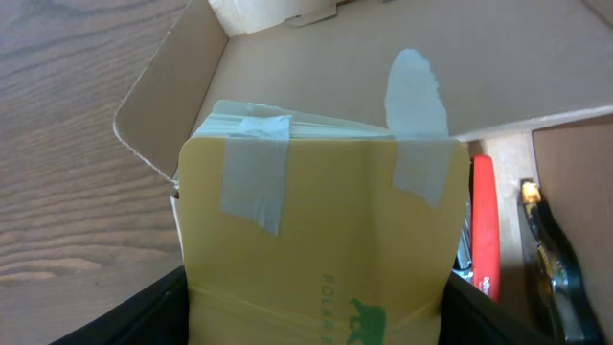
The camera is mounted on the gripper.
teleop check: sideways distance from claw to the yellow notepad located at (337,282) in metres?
right by 0.008 meters
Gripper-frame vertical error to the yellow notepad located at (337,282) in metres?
up by 0.016 meters
